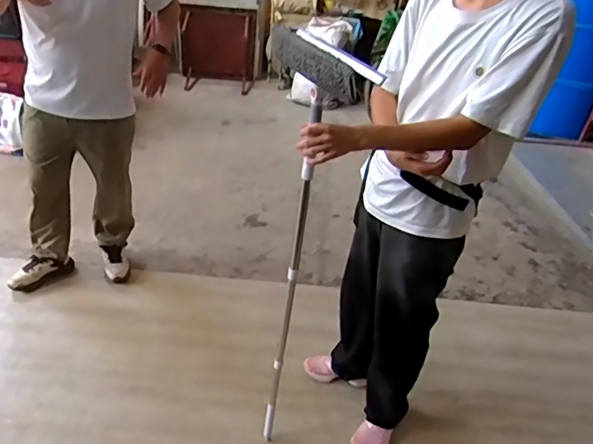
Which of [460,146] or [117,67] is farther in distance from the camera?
[117,67]

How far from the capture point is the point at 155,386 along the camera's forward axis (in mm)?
1861

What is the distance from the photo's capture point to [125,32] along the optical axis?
1945 millimetres

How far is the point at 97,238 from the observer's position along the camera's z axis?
8.083 ft

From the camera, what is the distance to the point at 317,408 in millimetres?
1871

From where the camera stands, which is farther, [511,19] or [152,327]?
[152,327]

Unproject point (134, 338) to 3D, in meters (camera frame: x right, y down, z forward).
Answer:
(-0.703, 0.508, 2.073)

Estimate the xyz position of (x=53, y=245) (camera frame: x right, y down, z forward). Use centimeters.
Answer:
(-114.7, 11.6, 224.0)

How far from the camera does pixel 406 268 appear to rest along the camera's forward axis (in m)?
1.326

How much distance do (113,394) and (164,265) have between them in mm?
920

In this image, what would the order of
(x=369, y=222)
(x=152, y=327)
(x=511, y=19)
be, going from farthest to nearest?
(x=152, y=327), (x=369, y=222), (x=511, y=19)

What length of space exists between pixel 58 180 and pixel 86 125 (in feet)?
0.931

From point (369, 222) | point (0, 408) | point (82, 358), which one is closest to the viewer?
point (369, 222)

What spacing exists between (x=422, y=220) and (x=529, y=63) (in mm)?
425

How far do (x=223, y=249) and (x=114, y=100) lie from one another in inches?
38.52

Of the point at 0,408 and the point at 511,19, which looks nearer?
the point at 511,19

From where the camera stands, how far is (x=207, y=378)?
190.6 centimetres

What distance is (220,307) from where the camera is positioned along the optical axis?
2233 mm

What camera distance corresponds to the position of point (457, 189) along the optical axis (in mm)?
1242

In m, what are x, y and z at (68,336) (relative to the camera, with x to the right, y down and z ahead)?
(-0.980, 0.496, 2.038)

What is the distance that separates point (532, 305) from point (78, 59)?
245.5 cm

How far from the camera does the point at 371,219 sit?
1393mm

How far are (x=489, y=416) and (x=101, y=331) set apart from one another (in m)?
1.661
